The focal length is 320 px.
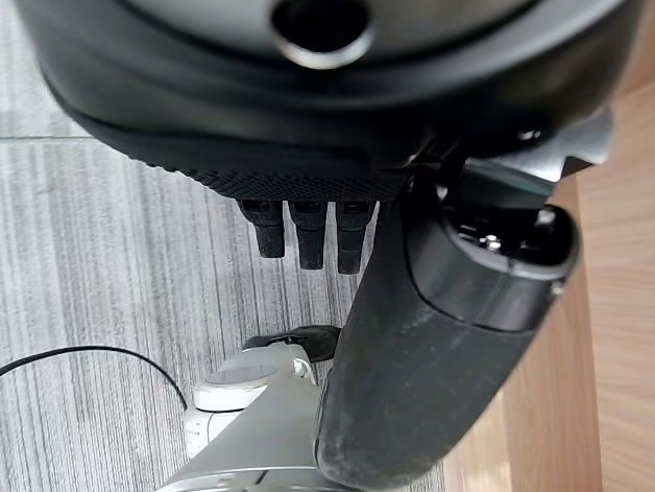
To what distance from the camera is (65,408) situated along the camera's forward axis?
54.8cm

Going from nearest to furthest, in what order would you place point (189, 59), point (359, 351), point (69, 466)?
point (189, 59)
point (359, 351)
point (69, 466)

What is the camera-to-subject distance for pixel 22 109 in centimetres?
56.0

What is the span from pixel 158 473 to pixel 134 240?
16.61 inches

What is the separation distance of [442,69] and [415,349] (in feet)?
0.158

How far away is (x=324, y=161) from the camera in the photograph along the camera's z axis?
61 millimetres

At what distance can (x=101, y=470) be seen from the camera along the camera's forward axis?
55.4cm

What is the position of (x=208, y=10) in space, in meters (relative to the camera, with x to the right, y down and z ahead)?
(-0.015, -0.029, 0.041)

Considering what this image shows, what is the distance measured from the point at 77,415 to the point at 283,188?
698mm

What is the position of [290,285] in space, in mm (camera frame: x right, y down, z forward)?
(-70, 76, 600)

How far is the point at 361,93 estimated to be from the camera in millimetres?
48

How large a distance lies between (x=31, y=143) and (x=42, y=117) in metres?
0.049

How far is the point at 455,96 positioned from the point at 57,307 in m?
0.709

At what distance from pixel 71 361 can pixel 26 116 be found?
1.404ft

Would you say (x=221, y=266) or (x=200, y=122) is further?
(x=221, y=266)

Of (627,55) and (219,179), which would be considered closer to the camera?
(627,55)

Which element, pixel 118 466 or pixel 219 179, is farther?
pixel 118 466

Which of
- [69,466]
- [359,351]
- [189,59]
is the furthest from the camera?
[69,466]

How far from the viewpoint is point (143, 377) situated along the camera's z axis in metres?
0.568

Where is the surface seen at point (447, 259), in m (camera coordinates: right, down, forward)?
(0.020, 0.002, 0.051)

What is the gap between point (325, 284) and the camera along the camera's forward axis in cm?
60.7

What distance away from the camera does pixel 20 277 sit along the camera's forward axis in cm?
54.5

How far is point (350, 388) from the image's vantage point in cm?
7.7
